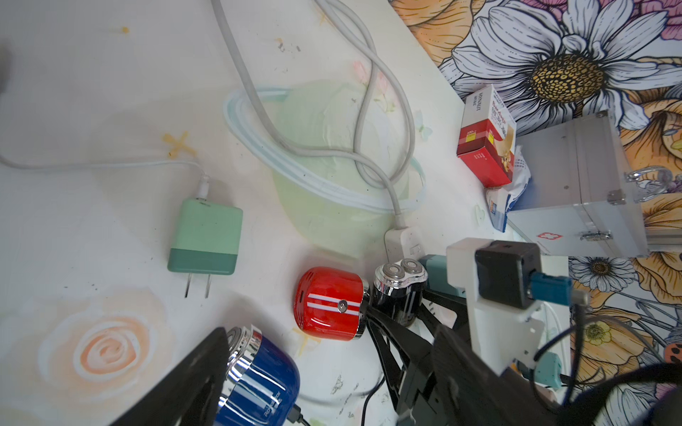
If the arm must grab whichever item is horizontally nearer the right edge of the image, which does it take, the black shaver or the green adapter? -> The black shaver.
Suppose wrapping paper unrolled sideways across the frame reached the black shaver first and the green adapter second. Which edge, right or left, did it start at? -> Right.
